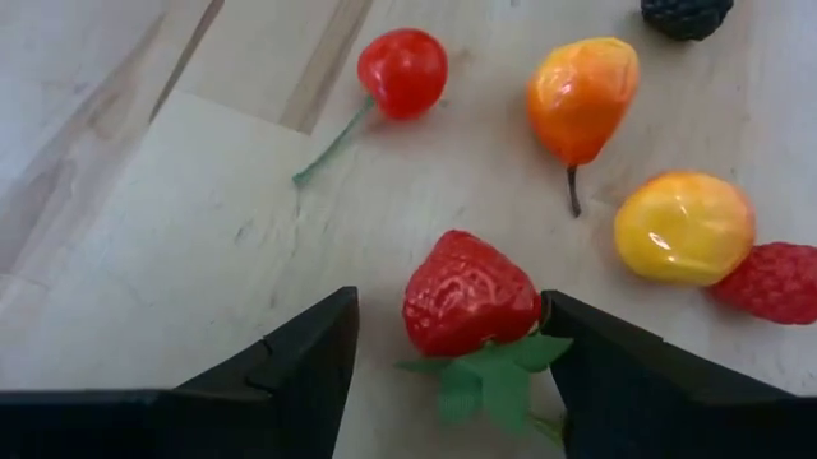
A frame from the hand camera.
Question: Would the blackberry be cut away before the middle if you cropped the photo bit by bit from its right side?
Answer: yes

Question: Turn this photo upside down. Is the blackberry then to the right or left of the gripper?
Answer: left

